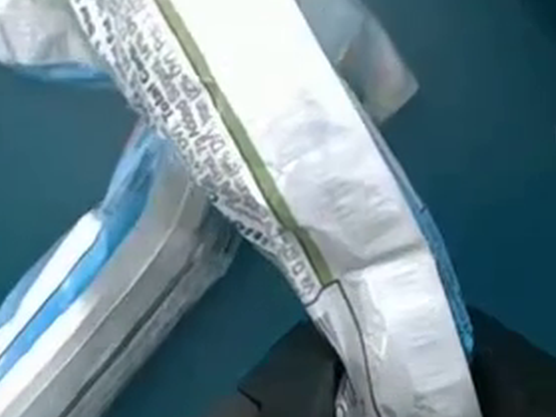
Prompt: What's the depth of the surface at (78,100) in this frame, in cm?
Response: It's about 13.9 centimeters away.

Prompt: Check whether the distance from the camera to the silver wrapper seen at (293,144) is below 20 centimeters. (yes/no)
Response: Yes.

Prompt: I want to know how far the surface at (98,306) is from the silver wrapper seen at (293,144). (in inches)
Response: My estimate is 2.1 inches.

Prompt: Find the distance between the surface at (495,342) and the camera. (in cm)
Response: Around 8.8 centimeters.

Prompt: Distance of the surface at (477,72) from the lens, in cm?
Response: Around 12.6 centimeters.

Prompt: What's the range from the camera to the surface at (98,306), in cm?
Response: About 11.7 centimeters from the camera.

